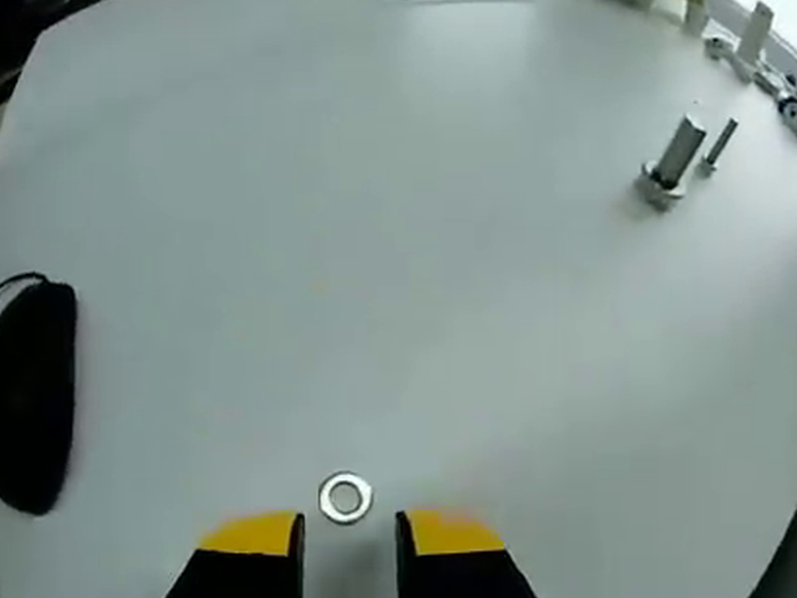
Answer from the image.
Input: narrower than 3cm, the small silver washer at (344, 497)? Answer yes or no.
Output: yes
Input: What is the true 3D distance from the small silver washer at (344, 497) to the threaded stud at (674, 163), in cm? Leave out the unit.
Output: 27
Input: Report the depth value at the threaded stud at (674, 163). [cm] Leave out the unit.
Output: 18
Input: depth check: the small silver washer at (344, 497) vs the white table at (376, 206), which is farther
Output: white table
